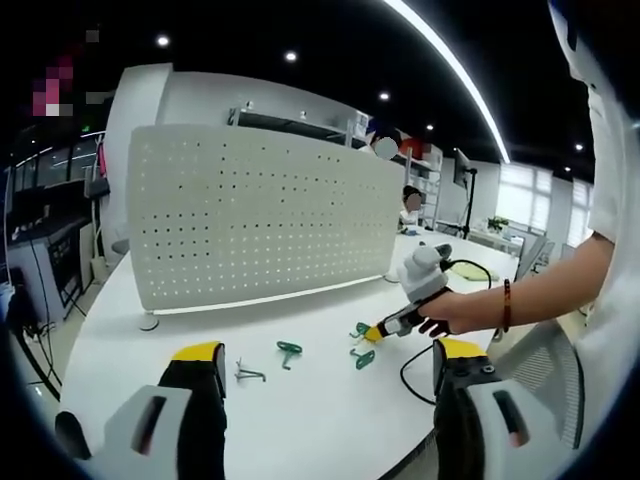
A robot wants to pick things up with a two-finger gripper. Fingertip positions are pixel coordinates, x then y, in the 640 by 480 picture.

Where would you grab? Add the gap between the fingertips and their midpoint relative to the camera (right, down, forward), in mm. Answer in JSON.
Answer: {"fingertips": [[265, 343], [314, 356]], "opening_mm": 89, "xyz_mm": [-61, 177, 320]}

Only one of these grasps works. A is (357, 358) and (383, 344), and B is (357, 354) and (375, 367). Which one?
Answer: B

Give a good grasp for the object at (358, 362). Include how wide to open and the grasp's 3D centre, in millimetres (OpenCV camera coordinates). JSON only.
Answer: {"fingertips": [[345, 370], [380, 352]], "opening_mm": 81, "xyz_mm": [65, 194, 309]}

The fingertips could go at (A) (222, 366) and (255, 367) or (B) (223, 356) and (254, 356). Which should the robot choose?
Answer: A

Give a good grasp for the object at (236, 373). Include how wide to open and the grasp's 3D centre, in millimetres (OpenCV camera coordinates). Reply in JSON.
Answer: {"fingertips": [[224, 369], [253, 374]], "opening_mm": 47, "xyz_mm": [-130, 190, 254]}

